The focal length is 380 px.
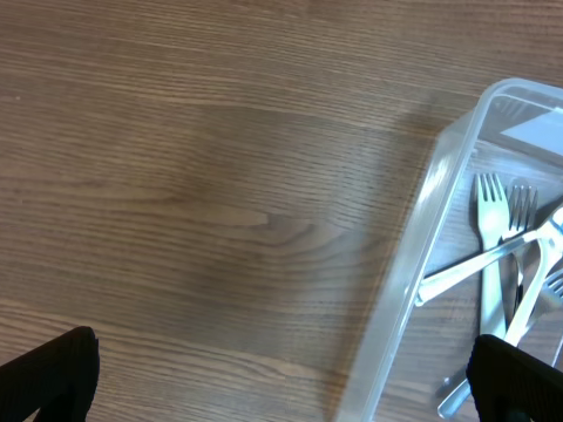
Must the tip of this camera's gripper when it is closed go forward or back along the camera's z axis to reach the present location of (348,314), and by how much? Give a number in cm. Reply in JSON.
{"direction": "forward", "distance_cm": 23.6}

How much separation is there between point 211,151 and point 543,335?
330mm

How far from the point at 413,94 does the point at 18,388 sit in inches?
13.11

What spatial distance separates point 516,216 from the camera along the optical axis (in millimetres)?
319

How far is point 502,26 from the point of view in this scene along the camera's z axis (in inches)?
12.75

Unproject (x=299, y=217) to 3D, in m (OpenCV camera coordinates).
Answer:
(0.016, 0.006, 0.332)

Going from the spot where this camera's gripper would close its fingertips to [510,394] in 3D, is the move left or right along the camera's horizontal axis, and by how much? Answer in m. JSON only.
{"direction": "right", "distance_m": 0.047}

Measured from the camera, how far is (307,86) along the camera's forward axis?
1.086 ft

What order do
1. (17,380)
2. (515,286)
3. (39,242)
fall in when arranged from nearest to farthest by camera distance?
(17,380), (515,286), (39,242)

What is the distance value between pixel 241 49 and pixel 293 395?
307 mm

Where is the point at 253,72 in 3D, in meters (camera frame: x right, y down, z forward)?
(-0.024, -0.121, 0.333)

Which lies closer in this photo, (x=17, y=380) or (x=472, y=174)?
(x=17, y=380)

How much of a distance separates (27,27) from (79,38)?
48mm

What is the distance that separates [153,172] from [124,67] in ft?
0.317

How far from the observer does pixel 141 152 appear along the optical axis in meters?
0.337

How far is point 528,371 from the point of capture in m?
0.072

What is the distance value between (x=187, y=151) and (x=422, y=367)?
0.280m

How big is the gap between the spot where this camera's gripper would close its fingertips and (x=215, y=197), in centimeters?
25.1

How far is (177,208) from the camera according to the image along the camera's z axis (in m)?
0.336

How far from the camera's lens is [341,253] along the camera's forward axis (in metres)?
0.331

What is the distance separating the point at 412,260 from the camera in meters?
0.327

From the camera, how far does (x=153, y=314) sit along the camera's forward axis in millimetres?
338

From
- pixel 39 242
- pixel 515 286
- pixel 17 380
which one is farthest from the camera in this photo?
pixel 39 242

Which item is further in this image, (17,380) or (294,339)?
(294,339)

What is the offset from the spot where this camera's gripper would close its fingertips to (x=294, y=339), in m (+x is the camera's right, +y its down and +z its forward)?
(0.011, 0.079, 0.238)

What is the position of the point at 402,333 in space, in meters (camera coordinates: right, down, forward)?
(0.107, 0.108, 0.332)
